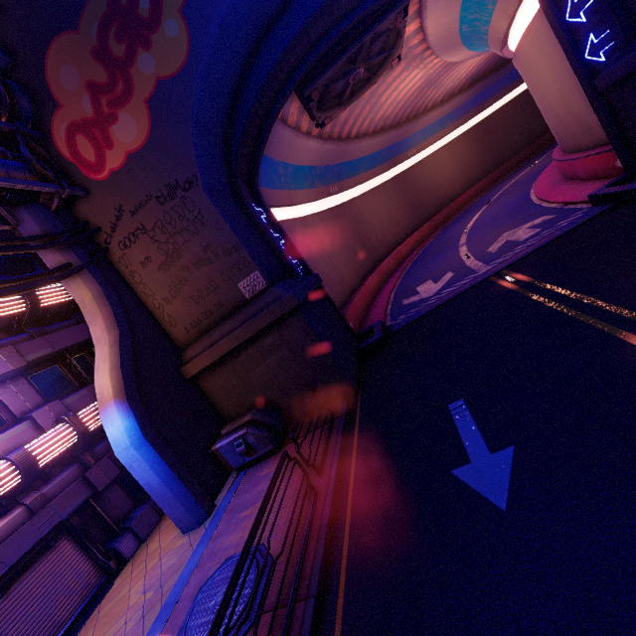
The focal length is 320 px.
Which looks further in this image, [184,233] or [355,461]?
[184,233]

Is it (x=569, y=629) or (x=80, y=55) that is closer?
(x=569, y=629)

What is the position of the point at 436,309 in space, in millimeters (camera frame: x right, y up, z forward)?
(5001, 356, 13391)

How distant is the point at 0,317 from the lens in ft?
34.1

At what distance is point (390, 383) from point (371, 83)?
17244 mm

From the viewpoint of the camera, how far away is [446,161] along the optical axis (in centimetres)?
3991

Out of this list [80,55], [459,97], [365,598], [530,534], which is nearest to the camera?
[530,534]

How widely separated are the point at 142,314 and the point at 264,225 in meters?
5.78

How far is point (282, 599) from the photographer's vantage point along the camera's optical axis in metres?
5.21

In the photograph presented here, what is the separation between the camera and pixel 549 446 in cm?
492

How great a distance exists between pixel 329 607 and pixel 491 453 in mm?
3538

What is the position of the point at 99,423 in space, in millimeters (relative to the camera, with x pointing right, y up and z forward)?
(-7572, -3674, 11039)

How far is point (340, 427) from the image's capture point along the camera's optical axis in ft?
29.9

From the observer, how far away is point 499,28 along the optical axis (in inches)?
628

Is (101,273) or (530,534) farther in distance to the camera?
(101,273)

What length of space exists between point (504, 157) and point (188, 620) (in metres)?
52.8

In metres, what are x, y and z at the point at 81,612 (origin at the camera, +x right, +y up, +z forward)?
(-6.55, -8.18, 8.83)

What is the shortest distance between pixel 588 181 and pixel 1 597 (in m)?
26.3

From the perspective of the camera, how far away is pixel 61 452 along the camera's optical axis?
9781 millimetres

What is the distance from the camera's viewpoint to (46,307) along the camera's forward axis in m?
11.9

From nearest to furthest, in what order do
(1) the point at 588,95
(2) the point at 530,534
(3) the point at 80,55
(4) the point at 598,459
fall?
(2) the point at 530,534 → (4) the point at 598,459 → (3) the point at 80,55 → (1) the point at 588,95

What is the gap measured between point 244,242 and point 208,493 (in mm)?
8134

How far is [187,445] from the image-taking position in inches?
400
